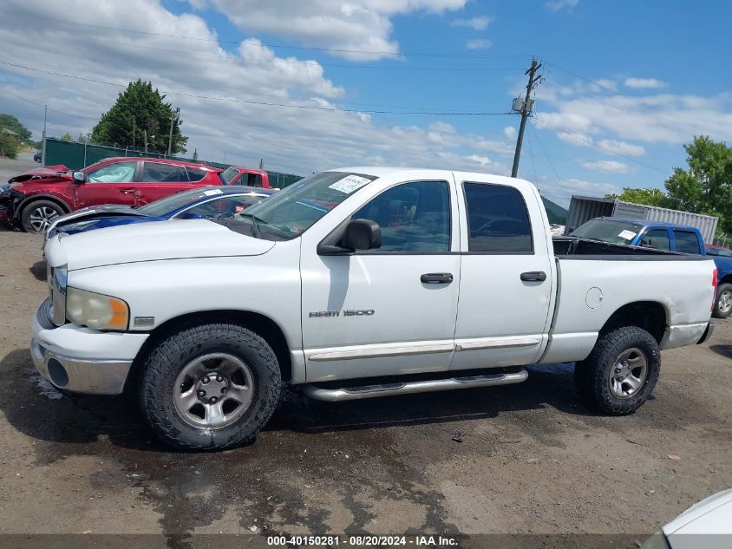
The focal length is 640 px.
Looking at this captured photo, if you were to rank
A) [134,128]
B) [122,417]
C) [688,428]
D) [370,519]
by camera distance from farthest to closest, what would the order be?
1. [134,128]
2. [688,428]
3. [122,417]
4. [370,519]

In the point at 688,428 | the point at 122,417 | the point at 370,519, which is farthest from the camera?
the point at 688,428

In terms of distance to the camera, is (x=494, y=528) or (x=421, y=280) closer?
(x=494, y=528)

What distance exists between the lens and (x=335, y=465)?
416cm

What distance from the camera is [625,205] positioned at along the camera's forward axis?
1923 cm

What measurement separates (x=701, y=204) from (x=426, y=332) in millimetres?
46704

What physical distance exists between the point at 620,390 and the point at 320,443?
2.86 meters

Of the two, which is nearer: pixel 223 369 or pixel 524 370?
pixel 223 369

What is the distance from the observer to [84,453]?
3925 millimetres

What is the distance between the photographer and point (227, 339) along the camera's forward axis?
395 cm

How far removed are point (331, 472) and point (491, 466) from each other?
45.3 inches

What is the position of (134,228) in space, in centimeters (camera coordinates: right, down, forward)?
(-162, -32, 447)

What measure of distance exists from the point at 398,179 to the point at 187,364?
6.42ft

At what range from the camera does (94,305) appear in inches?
146

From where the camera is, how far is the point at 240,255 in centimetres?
407

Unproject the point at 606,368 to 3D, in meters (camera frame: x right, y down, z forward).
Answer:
(2.06, 0.80, 5.47)

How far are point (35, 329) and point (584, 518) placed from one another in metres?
3.61

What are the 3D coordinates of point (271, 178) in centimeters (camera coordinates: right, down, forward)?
(-579, -593, 3935)

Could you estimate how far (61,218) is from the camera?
27.7ft

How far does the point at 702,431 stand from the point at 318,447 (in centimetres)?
363

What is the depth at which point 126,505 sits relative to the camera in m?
3.41

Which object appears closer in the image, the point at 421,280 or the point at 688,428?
the point at 421,280

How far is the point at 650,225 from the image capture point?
1094cm
